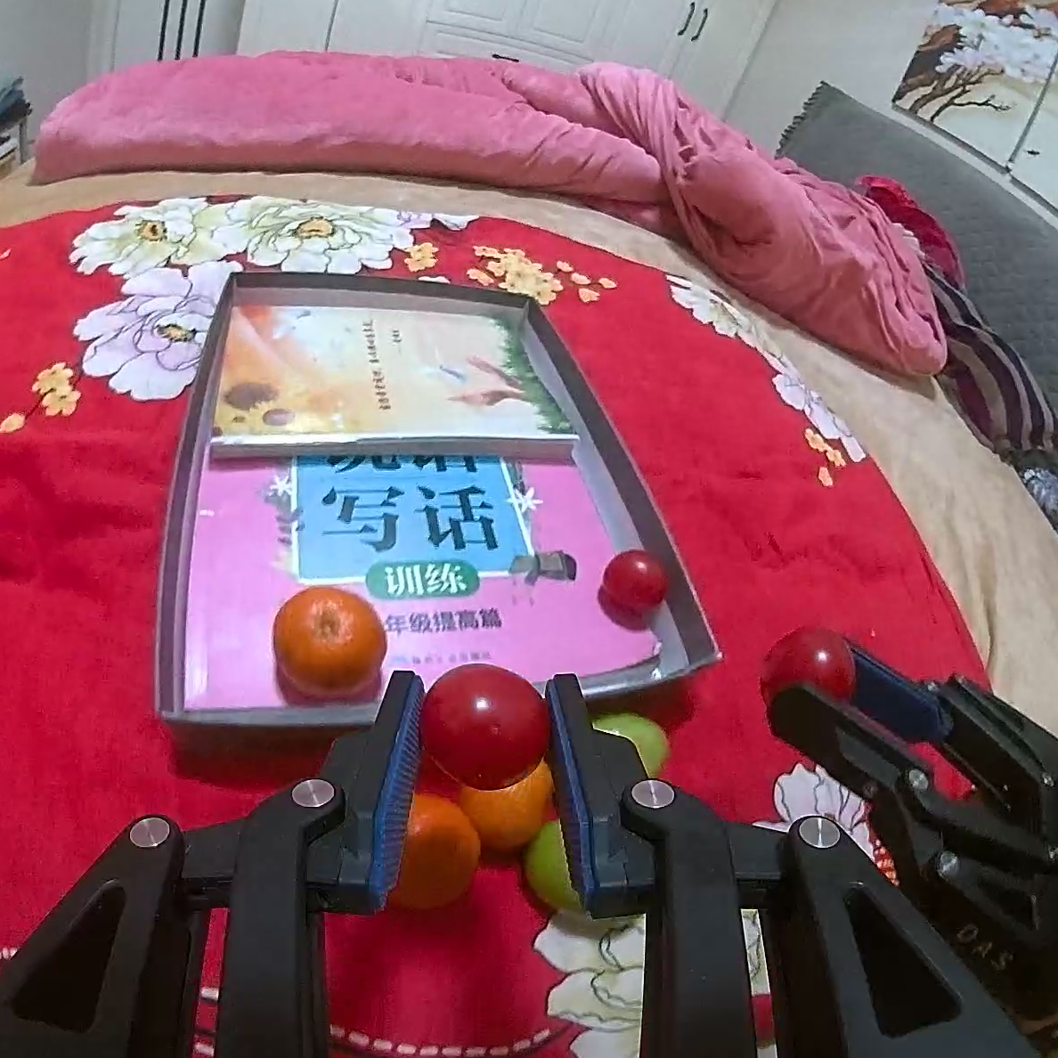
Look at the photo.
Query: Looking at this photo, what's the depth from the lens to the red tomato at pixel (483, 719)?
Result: About 10.3 cm.
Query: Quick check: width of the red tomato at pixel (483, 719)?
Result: It's about 2.7 cm across.
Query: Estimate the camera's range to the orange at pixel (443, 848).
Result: It's 15.9 cm away.
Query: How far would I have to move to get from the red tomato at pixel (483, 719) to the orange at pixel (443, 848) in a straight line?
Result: About 8.7 cm apart.
